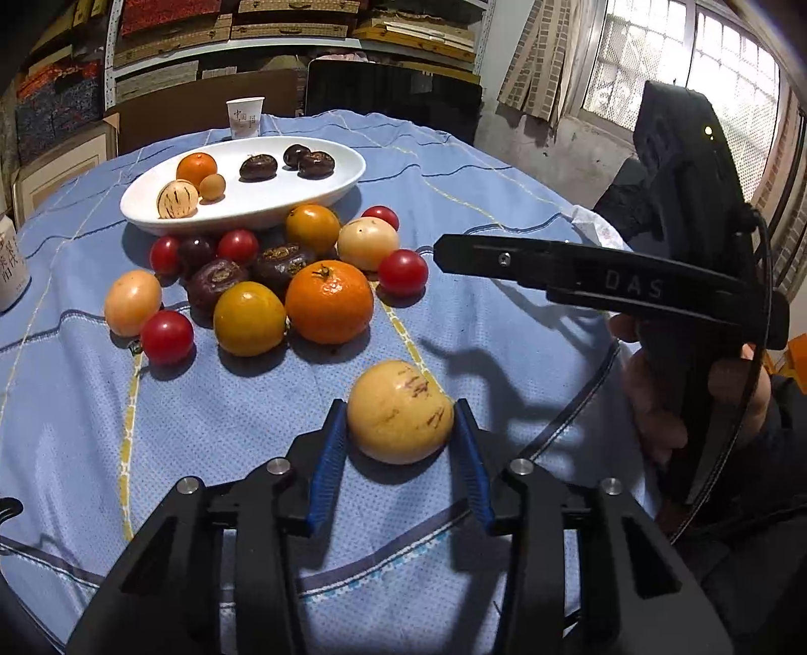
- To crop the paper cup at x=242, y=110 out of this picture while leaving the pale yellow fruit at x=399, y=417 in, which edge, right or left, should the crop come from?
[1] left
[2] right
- 1
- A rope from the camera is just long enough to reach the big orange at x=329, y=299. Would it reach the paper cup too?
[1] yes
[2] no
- 2
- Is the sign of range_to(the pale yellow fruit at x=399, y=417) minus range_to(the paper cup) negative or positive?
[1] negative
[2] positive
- 1
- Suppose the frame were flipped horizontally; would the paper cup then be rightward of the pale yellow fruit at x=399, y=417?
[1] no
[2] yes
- 2
